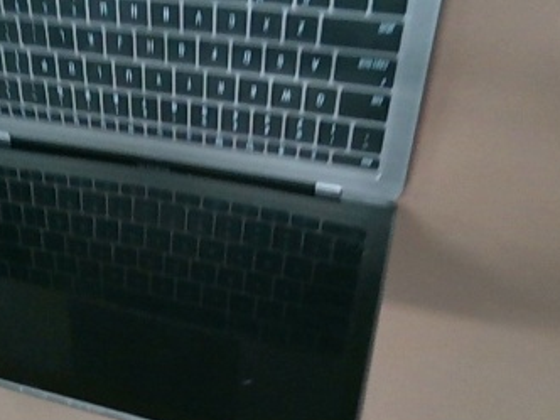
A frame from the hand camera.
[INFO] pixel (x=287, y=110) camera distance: 374 millimeters
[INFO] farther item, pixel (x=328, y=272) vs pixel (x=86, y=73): pixel (x=86, y=73)
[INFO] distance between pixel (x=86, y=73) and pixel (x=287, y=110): 123 millimeters
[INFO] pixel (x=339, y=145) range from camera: 376 millimeters
